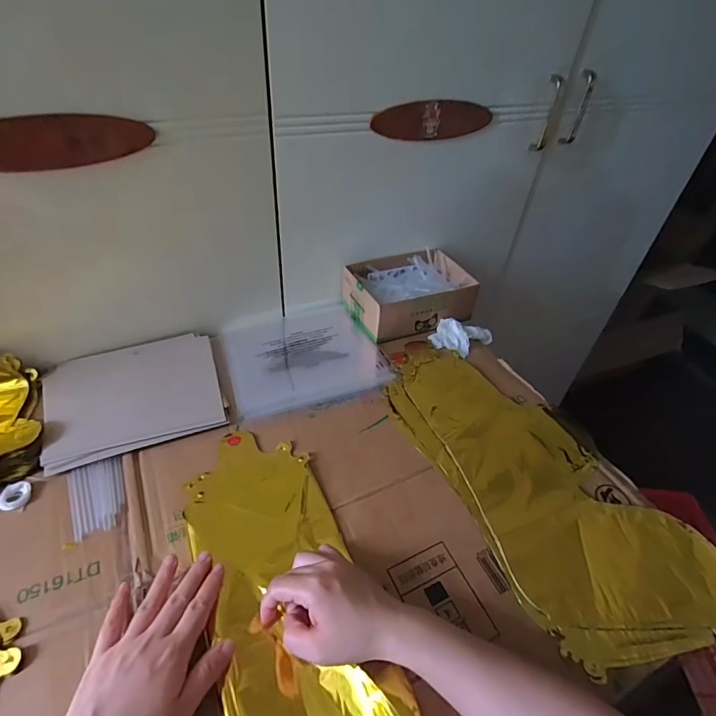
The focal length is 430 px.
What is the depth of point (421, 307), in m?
0.650
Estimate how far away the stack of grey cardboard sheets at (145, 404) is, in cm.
53.3
